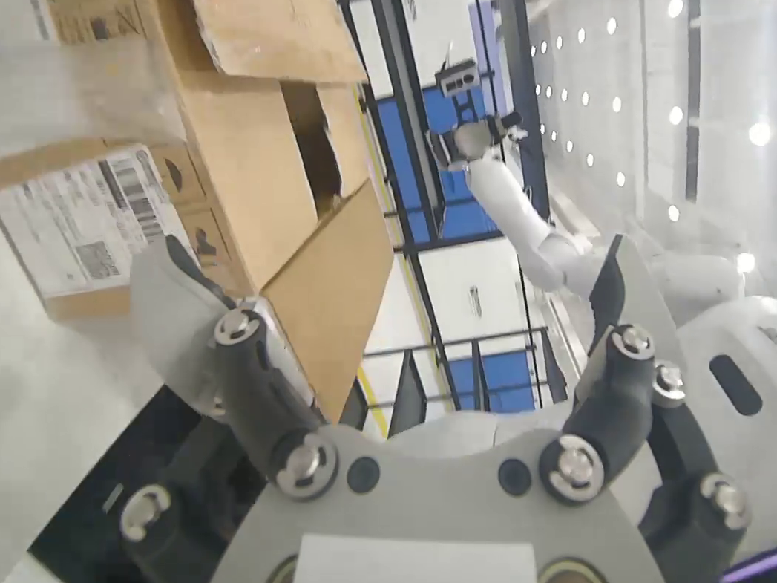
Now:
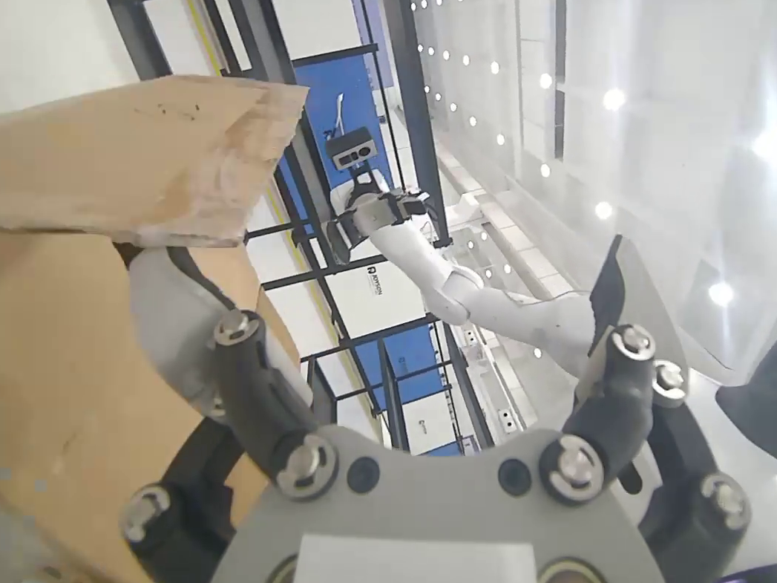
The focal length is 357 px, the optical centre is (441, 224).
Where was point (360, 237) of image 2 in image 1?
[459, 158]
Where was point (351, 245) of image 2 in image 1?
[448, 163]
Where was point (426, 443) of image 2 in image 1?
hidden
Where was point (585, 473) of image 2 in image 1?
on the gripper
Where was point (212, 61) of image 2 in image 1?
[354, 93]
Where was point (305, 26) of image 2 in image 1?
[432, 61]
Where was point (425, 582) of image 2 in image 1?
on the gripper
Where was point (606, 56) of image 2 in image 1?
[749, 85]
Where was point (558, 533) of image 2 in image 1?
on the gripper
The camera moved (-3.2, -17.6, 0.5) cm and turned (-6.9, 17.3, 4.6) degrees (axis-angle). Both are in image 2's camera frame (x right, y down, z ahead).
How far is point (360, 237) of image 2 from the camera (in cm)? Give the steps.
Same point in image 1: (459, 158)
Lens distortion: small
Corrected for the turn = (459, 158) rotated by (6.9, -17.3, -4.6) degrees = (340, 112)
Shift in y = 112 - 237 = -125 px
Pixels from centre = 112 - 224 = -112 px
Depth = (focal length * move down - pixels from centre * move ahead) / shift = (357 * (-17.6) - (-112) * 0.5) / (-125) = (-6283.2 - (-56)) / (-125) = -6227.2 / (-125) = 49.8 cm
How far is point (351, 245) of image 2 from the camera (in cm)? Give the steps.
Same point in image 1: (448, 163)
Lens distortion: small
Corrected for the turn = (448, 163) rotated by (6.9, -17.3, -4.6) degrees = (329, 118)
Shift in y = 118 - 245 = -127 px
Pixels from centre = 118 - 224 = -106 px
Depth = (focal length * move down - pixels from centre * move ahead) / shift = (357 * (-17.6) - (-106) * 0.5) / (-127) = (-6283.2 - (-53)) / (-127) = -6230.2 / (-127) = 49.1 cm
